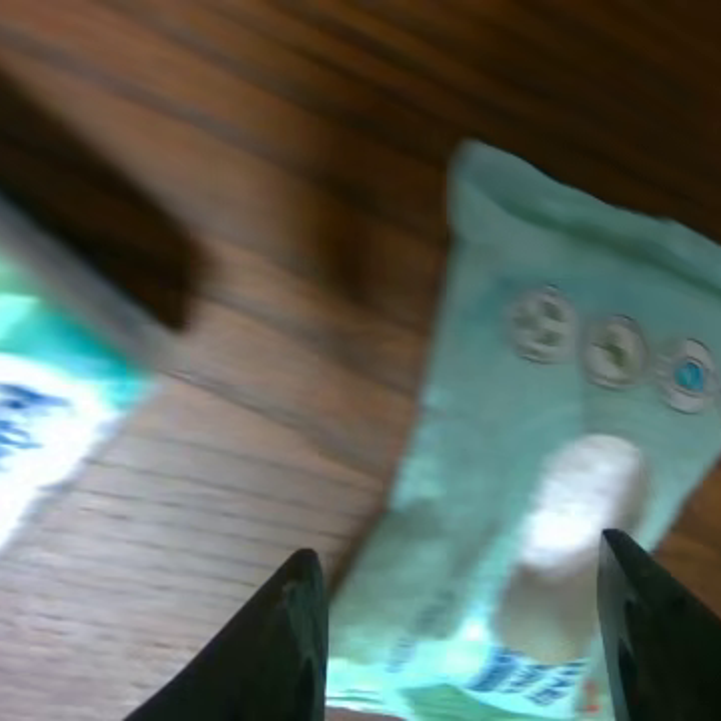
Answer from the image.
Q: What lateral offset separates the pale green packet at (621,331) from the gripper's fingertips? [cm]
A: 4.2 right
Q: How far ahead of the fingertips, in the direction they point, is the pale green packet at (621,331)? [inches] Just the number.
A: 2.7
